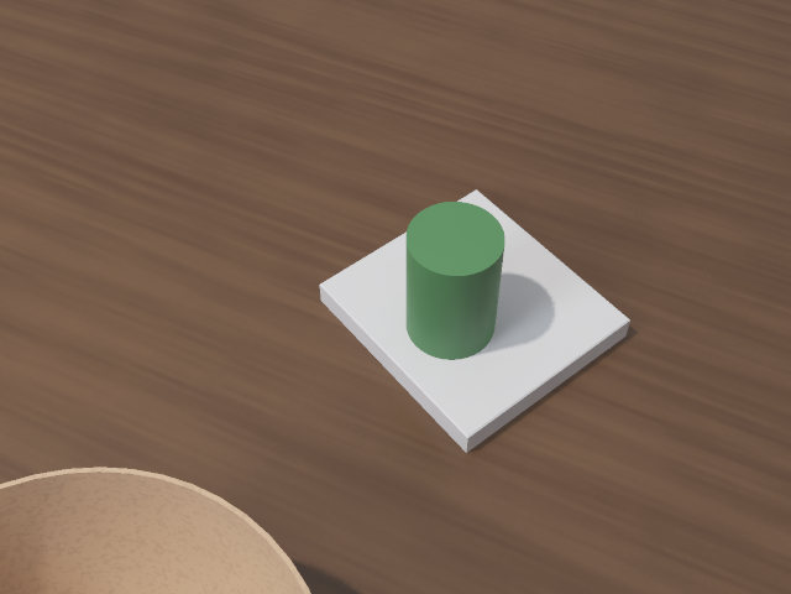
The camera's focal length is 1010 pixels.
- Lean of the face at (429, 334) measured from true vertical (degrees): 0°
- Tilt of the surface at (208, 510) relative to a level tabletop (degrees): 87°
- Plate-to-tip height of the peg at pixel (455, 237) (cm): 4.3 cm
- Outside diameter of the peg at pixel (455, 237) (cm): 2.9 cm
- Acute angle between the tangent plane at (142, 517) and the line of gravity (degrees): 8°
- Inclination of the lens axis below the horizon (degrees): 52°
